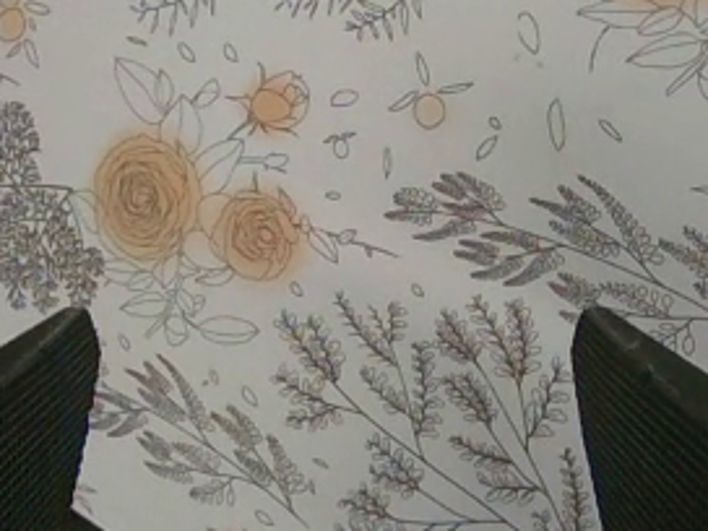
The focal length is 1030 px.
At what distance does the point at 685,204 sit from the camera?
0.247m

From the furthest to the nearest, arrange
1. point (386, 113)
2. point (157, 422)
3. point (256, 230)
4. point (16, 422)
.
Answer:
1. point (157, 422)
2. point (256, 230)
3. point (386, 113)
4. point (16, 422)

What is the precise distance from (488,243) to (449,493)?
70mm

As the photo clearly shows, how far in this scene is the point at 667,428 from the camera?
0.109 metres

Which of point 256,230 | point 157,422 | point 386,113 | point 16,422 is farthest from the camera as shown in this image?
point 157,422

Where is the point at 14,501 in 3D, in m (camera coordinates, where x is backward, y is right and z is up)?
(-0.114, -0.037, -0.026)

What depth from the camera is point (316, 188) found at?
29.0 centimetres

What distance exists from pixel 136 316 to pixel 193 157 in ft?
0.179

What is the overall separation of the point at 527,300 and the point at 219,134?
103 mm

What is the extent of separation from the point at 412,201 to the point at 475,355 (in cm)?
4.4

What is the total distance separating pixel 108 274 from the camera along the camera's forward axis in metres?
0.325

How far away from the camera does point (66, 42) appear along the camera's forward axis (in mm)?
322

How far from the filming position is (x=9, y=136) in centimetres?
33.7

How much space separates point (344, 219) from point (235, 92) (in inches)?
2.00

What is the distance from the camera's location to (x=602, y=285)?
0.259 metres

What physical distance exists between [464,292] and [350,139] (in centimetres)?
5.3

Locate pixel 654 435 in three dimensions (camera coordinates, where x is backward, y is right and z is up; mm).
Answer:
(-113, 33, -18)

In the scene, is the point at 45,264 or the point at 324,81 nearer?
the point at 324,81

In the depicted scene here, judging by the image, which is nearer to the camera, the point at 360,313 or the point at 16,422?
the point at 16,422

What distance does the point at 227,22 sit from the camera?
11.65 inches

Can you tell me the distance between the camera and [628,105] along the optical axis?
0.250m

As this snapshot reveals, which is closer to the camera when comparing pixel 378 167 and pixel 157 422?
pixel 378 167

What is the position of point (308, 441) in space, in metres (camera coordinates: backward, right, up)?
(-0.301, -0.013, -0.051)
